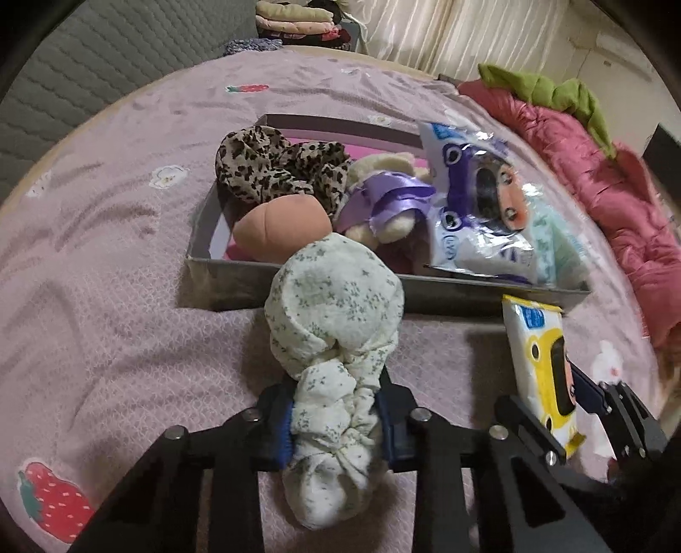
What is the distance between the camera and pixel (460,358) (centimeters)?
about 14.0 centimeters
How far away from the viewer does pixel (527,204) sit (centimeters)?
about 12.5 centimeters
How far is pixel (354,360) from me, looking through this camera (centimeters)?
about 9.3 centimeters
